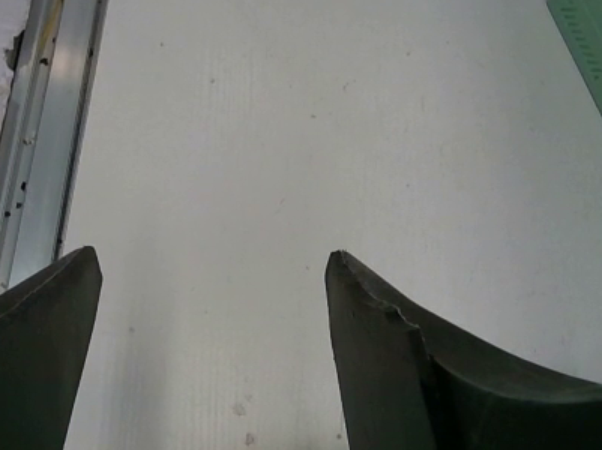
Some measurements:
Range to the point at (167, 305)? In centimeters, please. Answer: About 30.4cm.
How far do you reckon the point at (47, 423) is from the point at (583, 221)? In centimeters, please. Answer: About 38.2cm.
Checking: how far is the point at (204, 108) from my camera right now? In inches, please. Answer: About 13.5in.
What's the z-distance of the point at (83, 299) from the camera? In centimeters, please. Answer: About 13.1cm.
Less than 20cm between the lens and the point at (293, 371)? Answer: No.
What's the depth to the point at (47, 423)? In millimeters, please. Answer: About 108mm.
